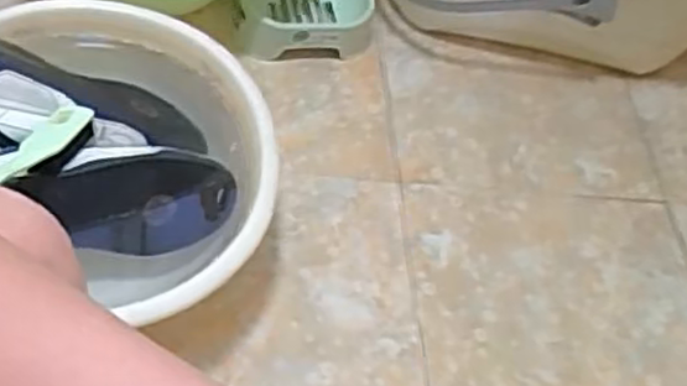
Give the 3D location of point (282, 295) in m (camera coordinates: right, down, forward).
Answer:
(-0.060, 0.097, 0.846)

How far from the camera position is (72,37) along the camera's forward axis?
0.82 metres

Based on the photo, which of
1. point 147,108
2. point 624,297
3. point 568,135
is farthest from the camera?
point 568,135

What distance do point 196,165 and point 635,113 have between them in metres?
0.53

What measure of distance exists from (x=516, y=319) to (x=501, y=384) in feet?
0.22

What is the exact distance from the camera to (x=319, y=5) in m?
1.02

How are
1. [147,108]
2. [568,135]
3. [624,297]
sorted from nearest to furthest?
[147,108], [624,297], [568,135]

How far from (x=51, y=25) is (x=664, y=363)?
65.7 cm

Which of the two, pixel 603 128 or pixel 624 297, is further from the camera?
pixel 603 128

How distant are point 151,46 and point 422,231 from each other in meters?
0.33

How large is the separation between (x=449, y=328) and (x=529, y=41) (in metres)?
0.37

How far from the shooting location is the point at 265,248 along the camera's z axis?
2.840ft

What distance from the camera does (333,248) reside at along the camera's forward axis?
88.0 centimetres

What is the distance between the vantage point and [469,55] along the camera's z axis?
3.430 feet

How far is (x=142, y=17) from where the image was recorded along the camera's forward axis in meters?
0.83

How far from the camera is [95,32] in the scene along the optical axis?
32.51 inches

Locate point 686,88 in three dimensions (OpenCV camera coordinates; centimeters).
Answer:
(38.3, -12.3, 106.7)

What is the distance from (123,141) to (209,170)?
0.271 ft

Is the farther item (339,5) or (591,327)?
(339,5)

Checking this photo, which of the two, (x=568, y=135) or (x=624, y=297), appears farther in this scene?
(x=568, y=135)

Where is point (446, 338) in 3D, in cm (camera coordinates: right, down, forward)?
(9.1, 13.4, 85.6)

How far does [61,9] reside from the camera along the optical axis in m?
0.81

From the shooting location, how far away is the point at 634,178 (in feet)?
3.24
